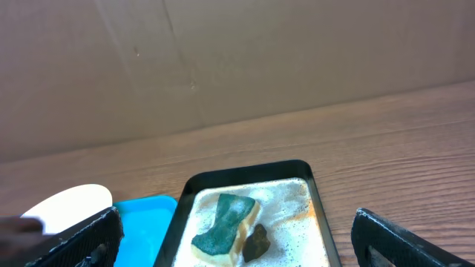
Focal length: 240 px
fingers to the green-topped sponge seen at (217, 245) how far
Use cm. 19.4 centimetres.
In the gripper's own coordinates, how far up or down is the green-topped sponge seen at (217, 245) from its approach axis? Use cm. 15.3 centimetres down.
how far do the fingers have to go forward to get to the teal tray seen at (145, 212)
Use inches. 8.9 inches.
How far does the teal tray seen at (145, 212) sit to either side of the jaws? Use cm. 14.6 centimetres to the left.
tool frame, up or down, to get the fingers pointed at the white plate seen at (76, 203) Down.
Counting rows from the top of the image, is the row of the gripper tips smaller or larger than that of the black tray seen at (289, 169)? Larger.
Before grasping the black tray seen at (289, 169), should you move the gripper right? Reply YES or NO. YES.
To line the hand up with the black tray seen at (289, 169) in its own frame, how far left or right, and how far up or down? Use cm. 8.0 centimetres to the right; 13.0 centimetres down.
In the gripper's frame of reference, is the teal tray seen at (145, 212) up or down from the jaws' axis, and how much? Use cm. 20.8 centimetres down.
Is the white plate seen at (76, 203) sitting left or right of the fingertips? Left.
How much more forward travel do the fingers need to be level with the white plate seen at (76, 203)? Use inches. 10.0 inches.
